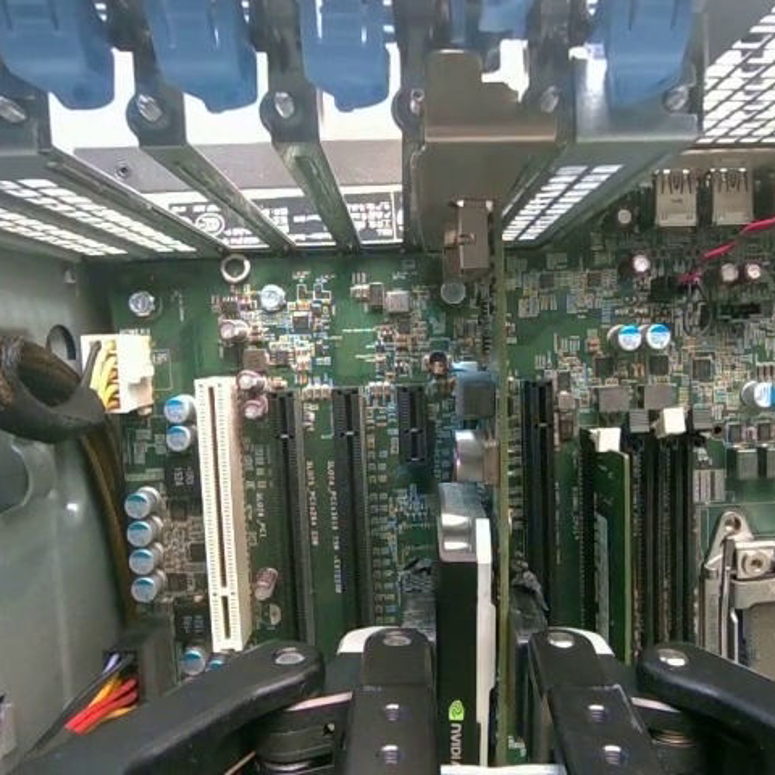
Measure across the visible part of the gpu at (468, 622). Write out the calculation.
Real span ≈ 1.2 cm
Endpoints: (436, 624), (494, 622)
Apparent span = √((494 − 436)² + (624 − 622)²) = 58 px
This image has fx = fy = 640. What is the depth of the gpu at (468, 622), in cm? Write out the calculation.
Depth = focal length × real span / apparent span = 640 × 1.2 / 58 = 13.2 cm
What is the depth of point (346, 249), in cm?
20.3
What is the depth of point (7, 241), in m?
0.155
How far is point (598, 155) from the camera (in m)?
0.108
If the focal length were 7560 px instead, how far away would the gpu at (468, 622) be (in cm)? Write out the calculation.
Depth = focal length × real span / apparent span = 7560 × 1.2 / 58 = 156.4 cm
